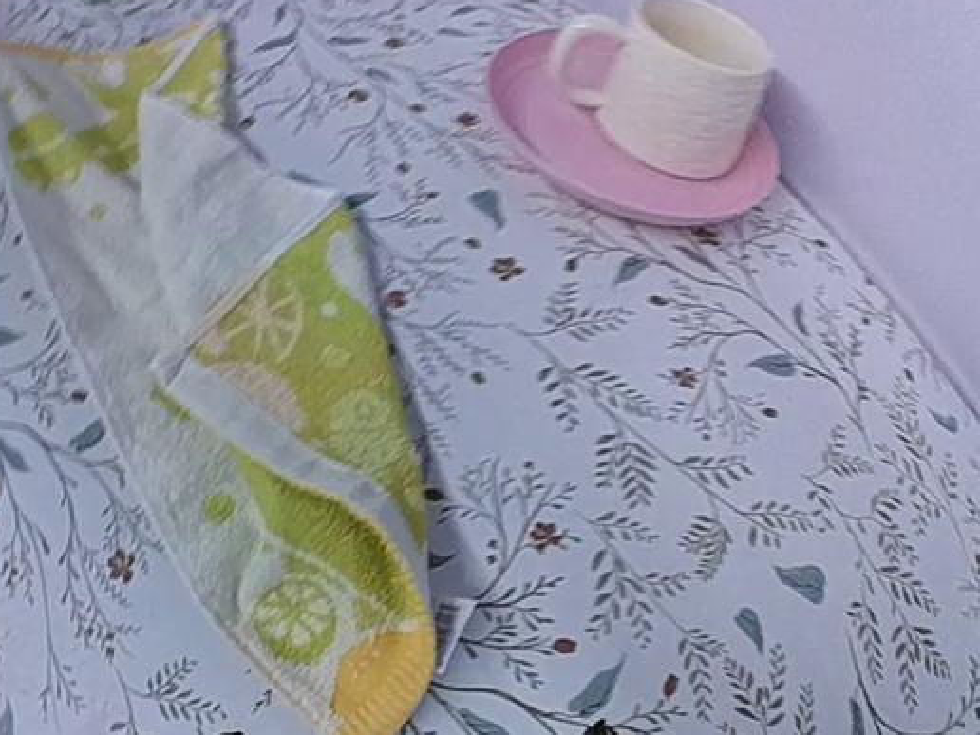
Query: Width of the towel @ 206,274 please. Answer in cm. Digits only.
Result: 14.0
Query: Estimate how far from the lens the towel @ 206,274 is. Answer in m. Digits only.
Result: 0.320
